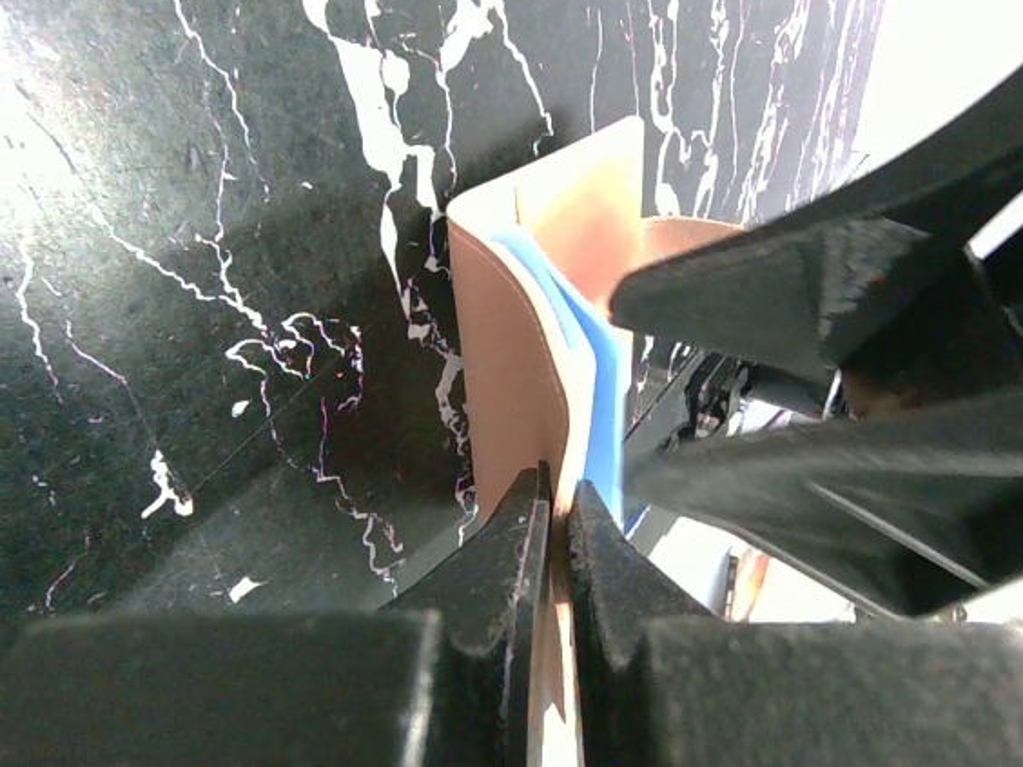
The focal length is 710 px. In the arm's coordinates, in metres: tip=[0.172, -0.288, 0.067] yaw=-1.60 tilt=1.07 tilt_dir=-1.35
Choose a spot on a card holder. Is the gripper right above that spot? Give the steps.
Card holder: at (545, 325)
Spot straight below the gripper: (369, 414)
Gap right in the image ≈ 0.001 m
Gap up in the image ≈ 0.039 m
Image right, in the arm's axes = (cos(yaw), sin(yaw)) = (cos(-1.60), sin(-1.60)) = (-0.029, -1.000)
Image up, in the arm's axes = (-sin(yaw), cos(yaw)) = (1.000, -0.029)
Move = gap right · image right + gap up · image up = 0.001 · (-0.029, -1.000) + 0.039 · (1.000, -0.029) = (0.039, -0.002) m
New position = tip + move = (0.172, -0.288) + (0.039, -0.002) = (0.211, -0.290) m
Distance to move = √(0.039² + (-0.002)²) = 0.039 m
Lined up (within 0.02 m)? 0.039 ≥ 0.02, so no
